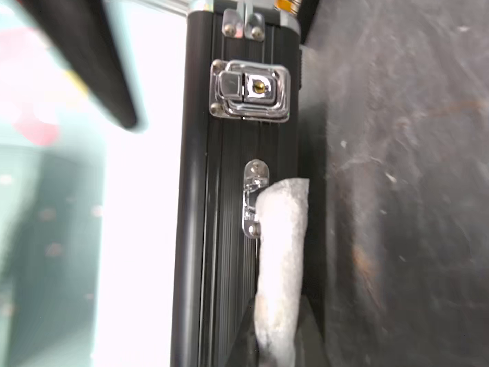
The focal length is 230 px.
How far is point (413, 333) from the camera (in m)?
0.119
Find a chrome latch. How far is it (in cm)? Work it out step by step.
Position in the image: (250, 87)
Edge pixels: (210, 87), (290, 94)
Apparent span = sqrt((290 - 210)^2 + (94 - 87)^2) = 80 px
Actual span: about 4.0 cm
Depth = focal length * actual span / apparent span = 230 * 4.0 / 80 = 11.5 cm
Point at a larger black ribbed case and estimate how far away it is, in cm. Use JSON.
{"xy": [216, 271], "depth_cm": 10.6}
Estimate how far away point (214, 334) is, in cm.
10.3
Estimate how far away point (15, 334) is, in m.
0.364
